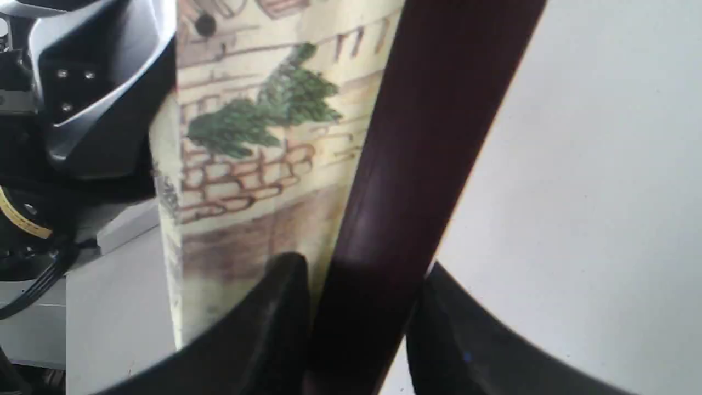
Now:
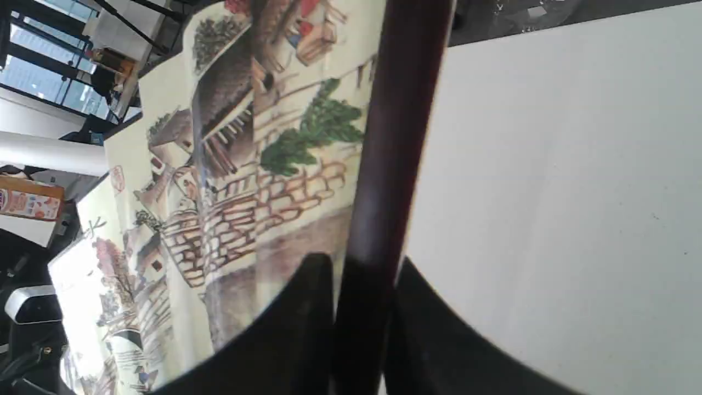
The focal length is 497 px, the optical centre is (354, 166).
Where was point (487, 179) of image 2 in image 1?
out of view
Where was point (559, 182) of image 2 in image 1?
out of view
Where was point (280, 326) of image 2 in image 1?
on the gripper
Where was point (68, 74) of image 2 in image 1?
out of view
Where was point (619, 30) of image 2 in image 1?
out of view
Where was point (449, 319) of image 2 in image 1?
on the gripper
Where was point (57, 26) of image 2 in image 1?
out of view
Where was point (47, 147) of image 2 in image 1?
out of view
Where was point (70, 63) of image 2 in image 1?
out of view
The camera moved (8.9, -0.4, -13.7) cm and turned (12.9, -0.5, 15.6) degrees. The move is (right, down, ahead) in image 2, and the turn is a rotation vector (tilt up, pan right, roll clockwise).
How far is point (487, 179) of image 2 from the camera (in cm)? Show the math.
Match in image 1: out of view, so can't triangulate
Depth: about 33.7 cm
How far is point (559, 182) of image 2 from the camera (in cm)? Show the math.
Match in image 1: out of view, so can't triangulate
Depth: about 29.0 cm
